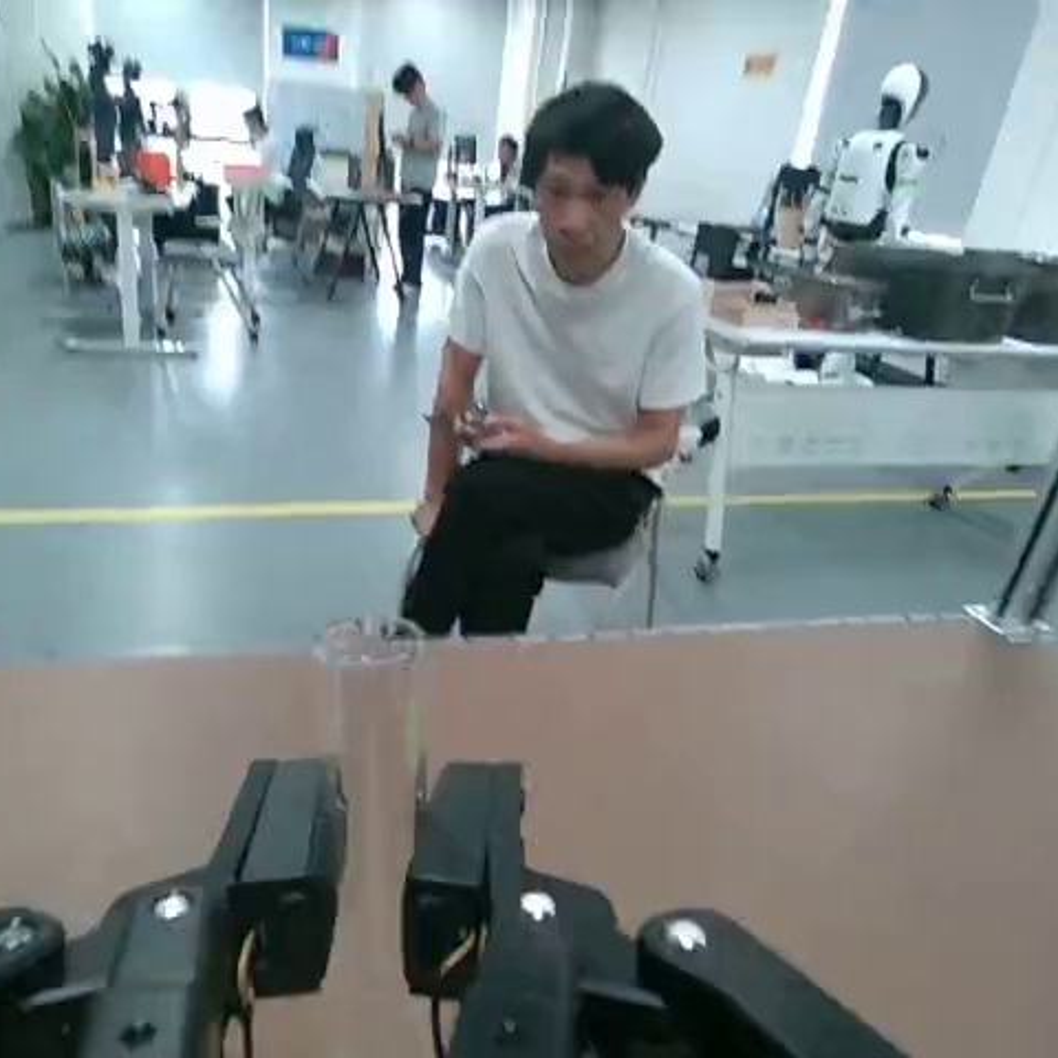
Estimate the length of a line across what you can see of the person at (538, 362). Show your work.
Actual span ≈ 46.2 cm
Edges: (446, 346), (702, 393)
Span in the image = sqrt((702 - 446)^2 + (393 - 346)^2) = 260 px
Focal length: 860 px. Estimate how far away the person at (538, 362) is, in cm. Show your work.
Distance = focal length * actual span / span in the image = 860 * 46.2 / 260 = 152.8 cm
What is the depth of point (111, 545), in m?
2.48
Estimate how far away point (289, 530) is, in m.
2.67
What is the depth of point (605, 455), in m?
1.49
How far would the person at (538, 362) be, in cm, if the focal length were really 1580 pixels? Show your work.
Distance = focal length * actual span / span in the image = 1580 * 46.2 / 260 = 280.8 cm
